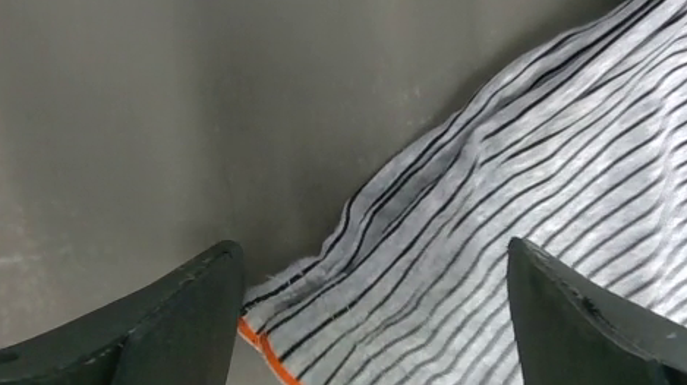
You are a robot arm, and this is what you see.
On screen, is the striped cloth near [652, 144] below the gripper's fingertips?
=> No.
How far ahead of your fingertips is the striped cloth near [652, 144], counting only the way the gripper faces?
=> I'd say 4 cm.
